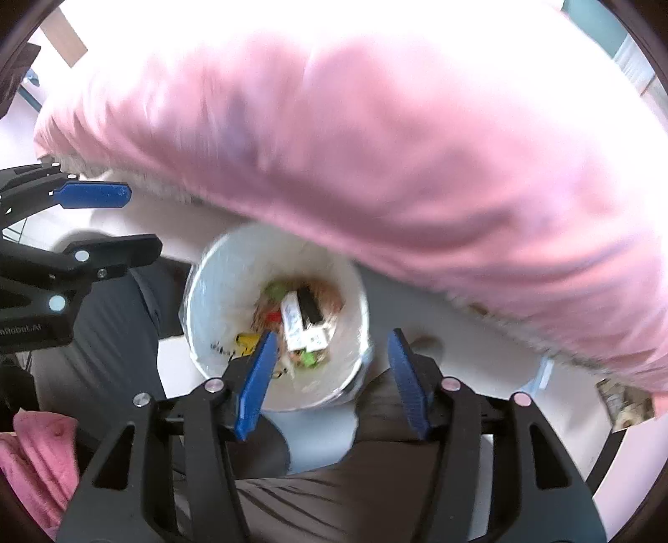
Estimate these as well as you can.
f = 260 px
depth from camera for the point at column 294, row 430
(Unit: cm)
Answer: Depth: 53.1 cm.
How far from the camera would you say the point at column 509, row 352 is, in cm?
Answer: Maybe 52.3 cm.
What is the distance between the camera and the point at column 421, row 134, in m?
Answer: About 0.103 m.
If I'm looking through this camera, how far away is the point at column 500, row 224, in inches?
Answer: I'd say 4.3 in.
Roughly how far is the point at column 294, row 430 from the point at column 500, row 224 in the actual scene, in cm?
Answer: Somewhere around 60.9 cm.
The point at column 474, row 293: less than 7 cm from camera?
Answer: no
